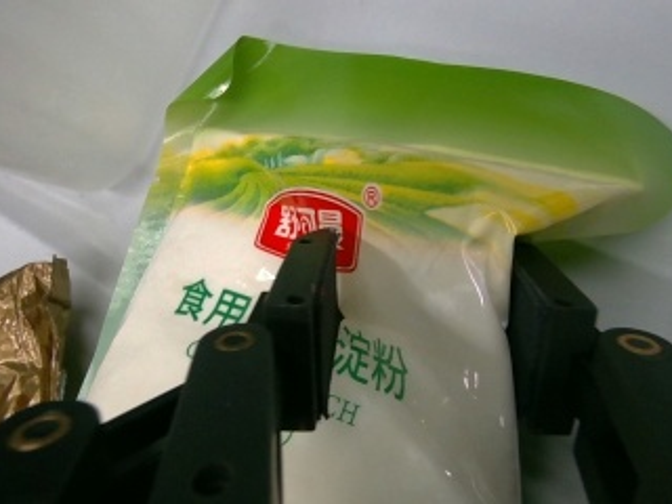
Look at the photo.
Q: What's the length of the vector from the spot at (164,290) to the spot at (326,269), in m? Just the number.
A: 0.050
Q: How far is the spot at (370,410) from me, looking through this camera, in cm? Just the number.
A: 8.2
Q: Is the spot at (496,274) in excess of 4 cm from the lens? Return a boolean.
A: True
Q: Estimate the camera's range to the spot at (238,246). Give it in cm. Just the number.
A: 11.3
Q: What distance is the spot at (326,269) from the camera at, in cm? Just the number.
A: 8.6
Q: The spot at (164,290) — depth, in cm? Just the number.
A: 11.5
